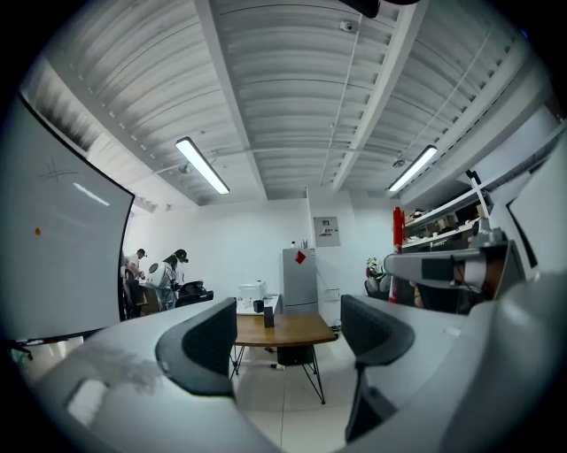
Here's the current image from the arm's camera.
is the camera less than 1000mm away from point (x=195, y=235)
no

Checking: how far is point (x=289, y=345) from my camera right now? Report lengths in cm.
66.4

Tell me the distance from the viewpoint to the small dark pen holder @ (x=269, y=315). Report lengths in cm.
97.8

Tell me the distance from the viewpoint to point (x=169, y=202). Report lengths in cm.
276.5

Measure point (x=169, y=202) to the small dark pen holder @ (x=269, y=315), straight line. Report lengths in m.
3.663

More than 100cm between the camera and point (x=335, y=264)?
yes

